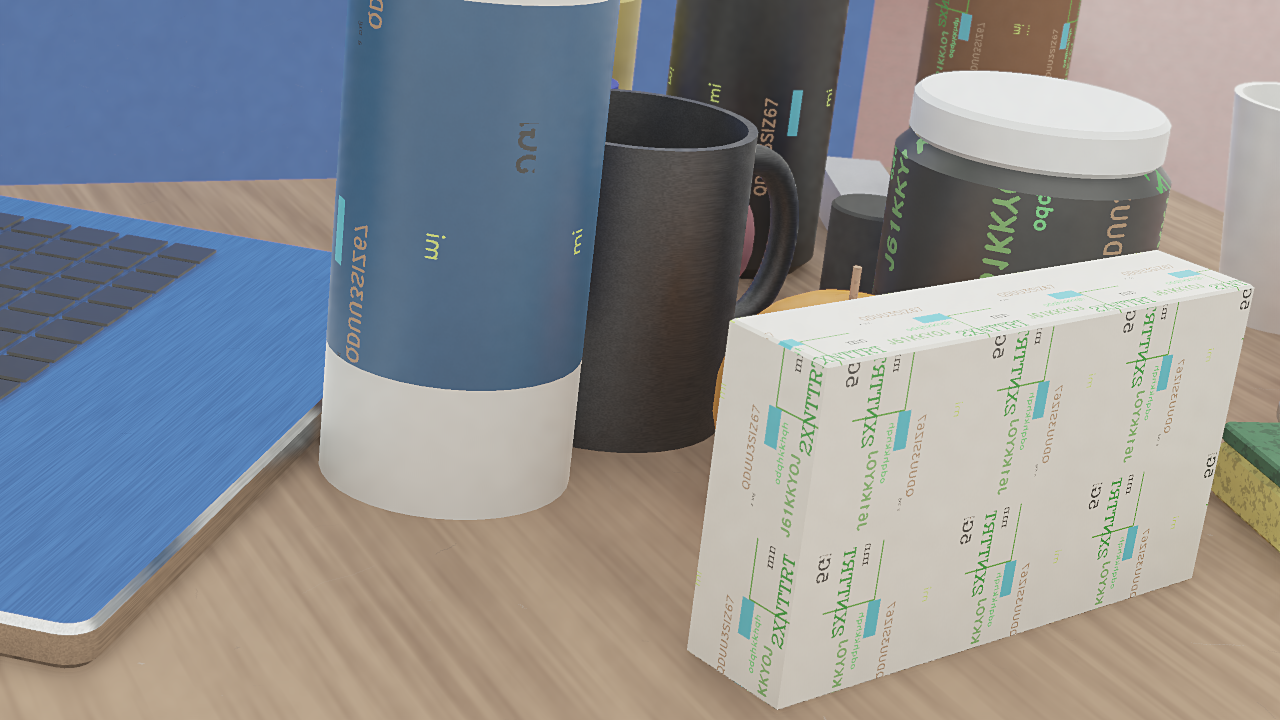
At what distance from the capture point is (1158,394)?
1.960 feet

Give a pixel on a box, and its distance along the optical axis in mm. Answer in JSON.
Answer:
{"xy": [958, 466], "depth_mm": 551}

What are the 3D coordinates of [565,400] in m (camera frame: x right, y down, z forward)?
(-0.022, 0.012, 0.635)

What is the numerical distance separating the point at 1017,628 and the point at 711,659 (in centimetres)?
9.3

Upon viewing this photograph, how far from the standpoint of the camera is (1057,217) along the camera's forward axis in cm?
65.7

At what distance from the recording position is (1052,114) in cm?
67.1

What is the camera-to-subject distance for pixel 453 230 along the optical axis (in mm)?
594

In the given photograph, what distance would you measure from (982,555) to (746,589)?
0.071 m

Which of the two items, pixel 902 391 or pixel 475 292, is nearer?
pixel 902 391

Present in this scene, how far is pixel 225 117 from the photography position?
1.190 m

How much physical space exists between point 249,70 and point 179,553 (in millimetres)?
662

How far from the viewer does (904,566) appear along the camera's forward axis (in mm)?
551

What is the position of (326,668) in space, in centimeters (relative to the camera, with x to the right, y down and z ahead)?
(-7.7, 7.6, 53.4)

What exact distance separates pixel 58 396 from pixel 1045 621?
29.6 centimetres

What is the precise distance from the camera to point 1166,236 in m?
1.007

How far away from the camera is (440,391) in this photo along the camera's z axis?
2.002 ft

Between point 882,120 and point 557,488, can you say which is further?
point 882,120
